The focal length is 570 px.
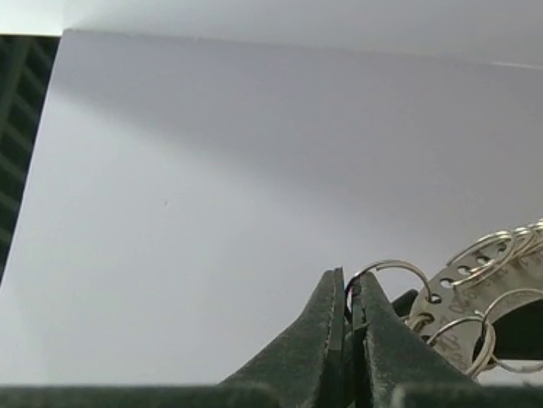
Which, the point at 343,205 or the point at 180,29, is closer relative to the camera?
the point at 343,205

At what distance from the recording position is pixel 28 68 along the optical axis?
275.2 cm

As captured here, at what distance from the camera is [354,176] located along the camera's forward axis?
2.838ft

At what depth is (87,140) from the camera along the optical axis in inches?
36.38

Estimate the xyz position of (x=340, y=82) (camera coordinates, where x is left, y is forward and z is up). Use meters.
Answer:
(-0.112, 0.922, 0.196)

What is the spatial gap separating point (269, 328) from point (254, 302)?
0.140ft

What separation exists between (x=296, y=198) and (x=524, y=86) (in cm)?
41.8

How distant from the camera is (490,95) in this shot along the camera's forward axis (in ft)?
2.922

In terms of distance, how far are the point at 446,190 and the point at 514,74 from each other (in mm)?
242

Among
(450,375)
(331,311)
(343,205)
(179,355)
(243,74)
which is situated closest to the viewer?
(450,375)

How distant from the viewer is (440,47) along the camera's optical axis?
0.893 meters

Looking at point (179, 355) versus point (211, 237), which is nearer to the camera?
point (179, 355)

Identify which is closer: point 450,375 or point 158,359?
point 450,375

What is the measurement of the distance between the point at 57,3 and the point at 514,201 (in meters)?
0.766

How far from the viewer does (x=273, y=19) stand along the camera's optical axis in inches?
35.32

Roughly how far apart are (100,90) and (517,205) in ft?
2.209

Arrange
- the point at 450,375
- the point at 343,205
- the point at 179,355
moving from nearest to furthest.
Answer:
the point at 450,375 → the point at 179,355 → the point at 343,205

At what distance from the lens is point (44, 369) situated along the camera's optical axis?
81.1 centimetres

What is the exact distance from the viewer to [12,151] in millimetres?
2732

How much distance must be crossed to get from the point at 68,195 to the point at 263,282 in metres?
0.320

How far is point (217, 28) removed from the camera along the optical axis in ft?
3.079

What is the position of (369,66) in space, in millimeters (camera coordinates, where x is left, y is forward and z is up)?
(-160, 927, 225)

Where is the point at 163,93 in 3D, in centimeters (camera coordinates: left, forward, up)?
(16.7, 94.0, 17.3)
